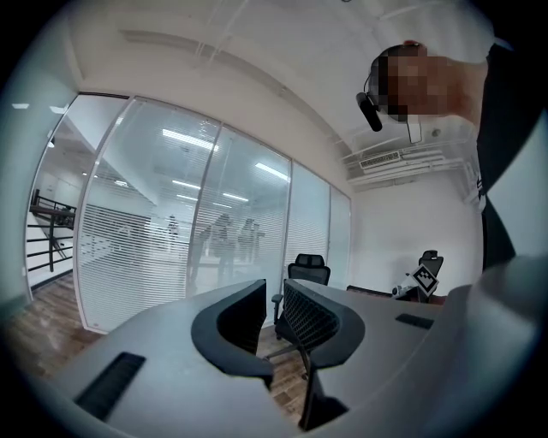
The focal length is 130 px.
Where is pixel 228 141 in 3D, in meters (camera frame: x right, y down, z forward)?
(-0.476, -0.812, 1.217)

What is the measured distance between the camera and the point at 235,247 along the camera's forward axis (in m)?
1.216

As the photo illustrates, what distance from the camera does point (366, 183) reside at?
2948 millimetres

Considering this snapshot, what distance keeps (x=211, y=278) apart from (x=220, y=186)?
2.809ft

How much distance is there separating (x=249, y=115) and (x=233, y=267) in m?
1.769

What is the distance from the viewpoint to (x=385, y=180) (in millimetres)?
2646

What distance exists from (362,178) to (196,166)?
130.35 inches

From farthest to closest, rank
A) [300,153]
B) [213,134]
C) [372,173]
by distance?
1. [372,173]
2. [300,153]
3. [213,134]

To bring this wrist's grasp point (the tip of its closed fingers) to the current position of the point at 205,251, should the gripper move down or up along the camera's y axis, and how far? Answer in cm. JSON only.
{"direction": "down", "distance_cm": 24.0}

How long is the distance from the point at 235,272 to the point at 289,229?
84.0cm

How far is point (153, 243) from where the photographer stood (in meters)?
0.799

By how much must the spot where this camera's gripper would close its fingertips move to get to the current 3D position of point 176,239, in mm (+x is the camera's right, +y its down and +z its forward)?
(-798, 121, 804)

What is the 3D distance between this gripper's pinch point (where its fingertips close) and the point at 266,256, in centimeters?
136.4

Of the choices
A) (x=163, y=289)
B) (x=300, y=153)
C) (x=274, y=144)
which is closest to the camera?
(x=163, y=289)

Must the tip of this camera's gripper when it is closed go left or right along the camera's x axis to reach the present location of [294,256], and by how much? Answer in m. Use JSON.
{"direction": "right", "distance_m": 0.283}

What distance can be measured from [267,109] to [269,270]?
215.2 cm

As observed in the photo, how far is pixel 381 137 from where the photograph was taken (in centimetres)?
185.3

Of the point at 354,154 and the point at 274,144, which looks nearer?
the point at 274,144

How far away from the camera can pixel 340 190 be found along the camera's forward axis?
260.6 centimetres

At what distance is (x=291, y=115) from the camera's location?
1.821 metres

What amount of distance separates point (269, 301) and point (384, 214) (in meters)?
3.195

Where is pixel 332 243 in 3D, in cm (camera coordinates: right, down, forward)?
(112.0, 48.1, 229.1)

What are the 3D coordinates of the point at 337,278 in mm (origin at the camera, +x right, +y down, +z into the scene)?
(1358, 1277, 2415)

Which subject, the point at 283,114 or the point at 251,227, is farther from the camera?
the point at 283,114

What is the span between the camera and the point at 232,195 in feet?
4.029

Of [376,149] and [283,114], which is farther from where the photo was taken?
[376,149]

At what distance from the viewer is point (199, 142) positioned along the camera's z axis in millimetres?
1038
